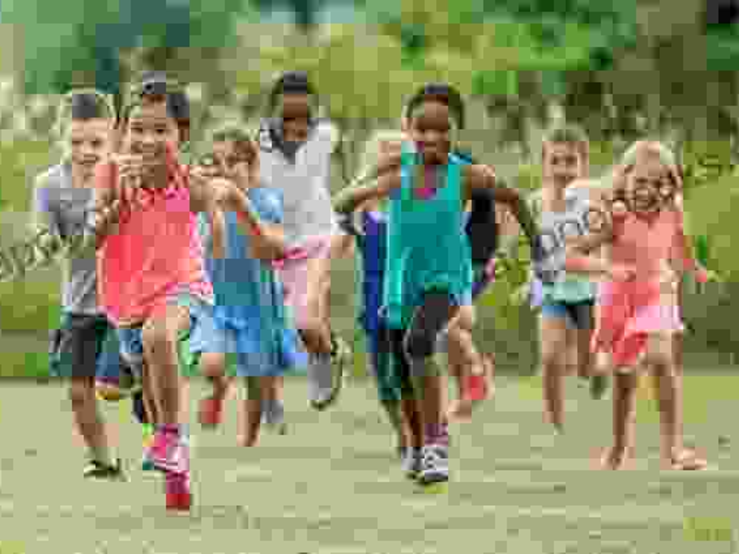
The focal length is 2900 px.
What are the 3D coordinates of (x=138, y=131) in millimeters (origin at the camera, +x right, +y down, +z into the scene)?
(-910, -574, 11411)

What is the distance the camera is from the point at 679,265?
46.4 ft

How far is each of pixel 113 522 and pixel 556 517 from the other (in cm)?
169

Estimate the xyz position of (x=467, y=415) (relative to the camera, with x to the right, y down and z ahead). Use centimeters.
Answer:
(57, 80, 1674)

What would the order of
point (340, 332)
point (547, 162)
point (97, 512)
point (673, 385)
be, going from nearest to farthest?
point (97, 512) < point (673, 385) < point (547, 162) < point (340, 332)

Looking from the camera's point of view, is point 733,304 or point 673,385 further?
point 733,304

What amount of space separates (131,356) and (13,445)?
344cm

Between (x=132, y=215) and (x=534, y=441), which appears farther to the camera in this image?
(x=534, y=441)

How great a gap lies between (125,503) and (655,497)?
2.21 metres

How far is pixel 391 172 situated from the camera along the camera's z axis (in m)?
12.4

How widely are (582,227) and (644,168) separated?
295 centimetres

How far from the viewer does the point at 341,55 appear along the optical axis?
34686mm

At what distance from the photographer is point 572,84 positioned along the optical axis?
48456mm

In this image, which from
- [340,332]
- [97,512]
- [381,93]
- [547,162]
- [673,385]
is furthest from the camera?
[381,93]

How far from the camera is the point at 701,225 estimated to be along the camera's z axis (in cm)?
2366

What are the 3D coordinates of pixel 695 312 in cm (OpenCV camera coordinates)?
(256, 28, 2274)

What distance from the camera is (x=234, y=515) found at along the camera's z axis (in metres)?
11.1

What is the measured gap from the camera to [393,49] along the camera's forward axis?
1469 inches

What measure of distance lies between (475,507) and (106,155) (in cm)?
219

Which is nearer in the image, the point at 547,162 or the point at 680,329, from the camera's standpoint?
the point at 680,329

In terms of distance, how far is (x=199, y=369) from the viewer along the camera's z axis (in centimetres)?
1618

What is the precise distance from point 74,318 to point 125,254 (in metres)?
1.38

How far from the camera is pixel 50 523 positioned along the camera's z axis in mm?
10665
